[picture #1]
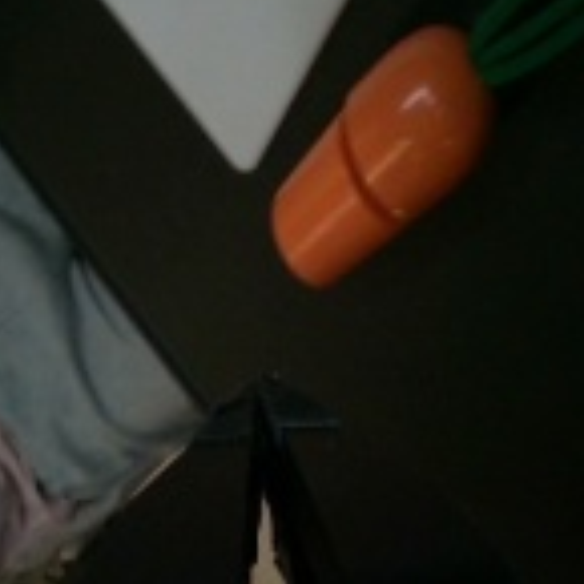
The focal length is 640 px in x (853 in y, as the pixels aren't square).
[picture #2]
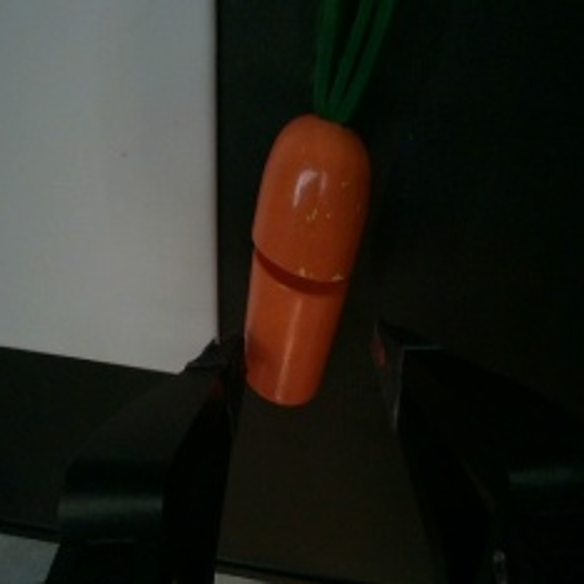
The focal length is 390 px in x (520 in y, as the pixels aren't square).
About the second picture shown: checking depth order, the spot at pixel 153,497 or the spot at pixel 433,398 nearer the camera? Comparing the spot at pixel 153,497 with the spot at pixel 433,398, the nearer to the camera is the spot at pixel 153,497.
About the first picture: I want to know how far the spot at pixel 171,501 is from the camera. The estimated depth of the spot at pixel 171,501 from the camera is 9.0 centimeters.
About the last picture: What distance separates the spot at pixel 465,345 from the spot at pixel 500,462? The straight-line distance between the spot at pixel 465,345 and the spot at pixel 500,462 is 9.3 centimeters.
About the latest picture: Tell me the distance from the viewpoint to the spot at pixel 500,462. The camera's distance to the spot at pixel 500,462 comes out to 7.3 centimeters.
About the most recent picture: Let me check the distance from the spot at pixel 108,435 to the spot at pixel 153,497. The Euclidean distance from the spot at pixel 108,435 to the spot at pixel 153,497 measures 1.7 centimeters.
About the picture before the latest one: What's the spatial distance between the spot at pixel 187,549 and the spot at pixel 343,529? Between the spot at pixel 187,549 and the spot at pixel 343,529, the distance is 2.1 centimeters.
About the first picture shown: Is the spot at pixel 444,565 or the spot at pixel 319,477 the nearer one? Weighing the spot at pixel 444,565 against the spot at pixel 319,477 for camera distance, the nearer is the spot at pixel 444,565.
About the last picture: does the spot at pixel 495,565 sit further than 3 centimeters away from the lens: Yes.
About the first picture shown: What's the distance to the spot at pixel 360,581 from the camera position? The camera's distance to the spot at pixel 360,581 comes out to 7.4 centimeters.
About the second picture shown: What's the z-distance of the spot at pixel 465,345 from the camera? The photo places the spot at pixel 465,345 at a depth of 16.0 centimeters.
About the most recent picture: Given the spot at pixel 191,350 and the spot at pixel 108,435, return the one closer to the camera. Comparing how far the spot at pixel 191,350 and the spot at pixel 108,435 are from the camera, the nearer is the spot at pixel 108,435.
